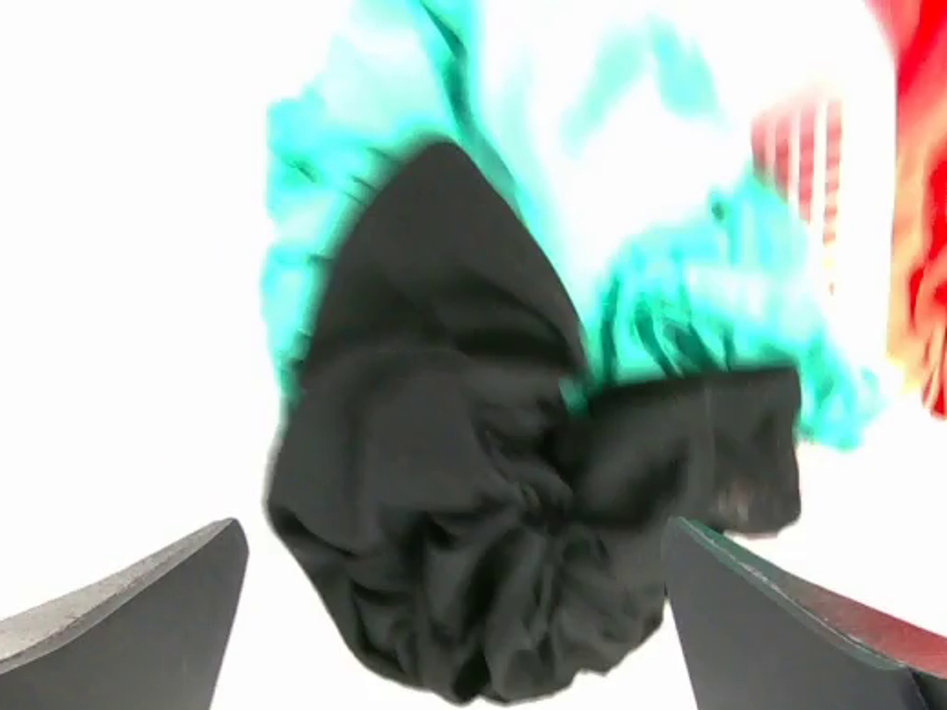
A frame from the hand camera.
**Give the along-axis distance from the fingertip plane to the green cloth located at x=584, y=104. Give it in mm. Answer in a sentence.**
Projected onto the approach axis, the distance from the fingertips to the green cloth located at x=584, y=104 comes to 182 millimetres.

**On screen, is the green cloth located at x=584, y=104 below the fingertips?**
No.

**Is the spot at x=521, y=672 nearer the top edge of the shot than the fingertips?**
No.

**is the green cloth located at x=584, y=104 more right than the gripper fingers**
Yes

